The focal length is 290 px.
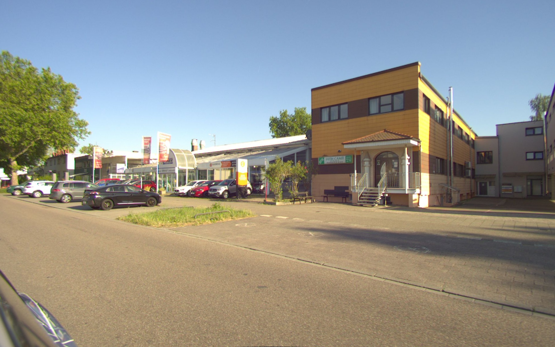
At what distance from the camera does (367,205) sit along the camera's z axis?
16.4 meters

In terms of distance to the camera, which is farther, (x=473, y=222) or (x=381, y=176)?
(x=381, y=176)

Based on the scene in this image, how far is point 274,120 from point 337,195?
186ft

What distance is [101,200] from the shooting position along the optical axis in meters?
16.2

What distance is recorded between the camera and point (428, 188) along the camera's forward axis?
19.7 metres

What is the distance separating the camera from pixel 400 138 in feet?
56.2

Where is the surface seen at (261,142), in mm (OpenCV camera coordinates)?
(-1547, -3747, 36702)

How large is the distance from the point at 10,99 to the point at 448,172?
5303 cm

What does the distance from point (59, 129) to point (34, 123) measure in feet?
10.6

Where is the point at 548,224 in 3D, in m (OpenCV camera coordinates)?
(8.66, 1.59, 9.08)

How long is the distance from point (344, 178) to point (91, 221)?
16305 millimetres

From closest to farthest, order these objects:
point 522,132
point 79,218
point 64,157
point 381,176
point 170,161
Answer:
point 79,218 → point 381,176 → point 170,161 → point 522,132 → point 64,157

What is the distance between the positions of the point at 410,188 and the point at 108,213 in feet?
54.0

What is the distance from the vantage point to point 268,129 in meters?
73.9

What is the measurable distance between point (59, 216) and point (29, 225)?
3157 millimetres

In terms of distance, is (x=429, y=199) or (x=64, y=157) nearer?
(x=429, y=199)

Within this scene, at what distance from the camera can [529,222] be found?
961cm

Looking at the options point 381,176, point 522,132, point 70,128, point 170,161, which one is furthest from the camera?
point 70,128

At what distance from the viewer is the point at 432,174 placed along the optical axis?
2061cm

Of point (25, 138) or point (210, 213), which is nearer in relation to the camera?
point (210, 213)

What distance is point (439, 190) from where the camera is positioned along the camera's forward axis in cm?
2226

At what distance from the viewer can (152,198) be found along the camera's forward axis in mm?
18557

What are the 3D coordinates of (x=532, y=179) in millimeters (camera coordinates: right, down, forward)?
(32272, 792, 35902)
